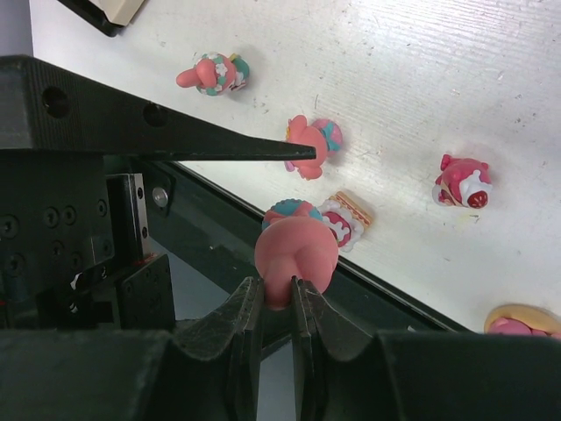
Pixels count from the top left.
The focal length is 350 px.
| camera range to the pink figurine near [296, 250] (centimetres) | 16.3 |
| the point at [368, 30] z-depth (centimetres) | 29.5 |
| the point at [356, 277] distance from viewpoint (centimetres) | 38.5 |
